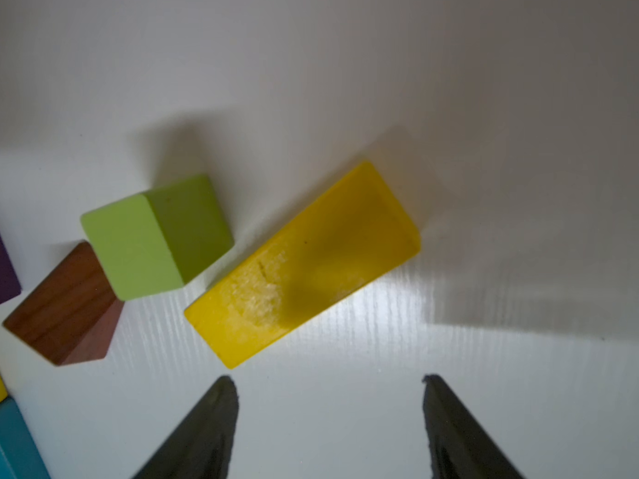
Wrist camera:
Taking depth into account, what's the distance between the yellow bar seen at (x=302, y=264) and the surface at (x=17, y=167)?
13.7 cm
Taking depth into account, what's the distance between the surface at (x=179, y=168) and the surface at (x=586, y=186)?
13.6 cm
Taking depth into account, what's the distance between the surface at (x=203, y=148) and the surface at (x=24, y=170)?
9.0 cm
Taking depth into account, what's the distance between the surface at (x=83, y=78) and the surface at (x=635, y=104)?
17.7 cm
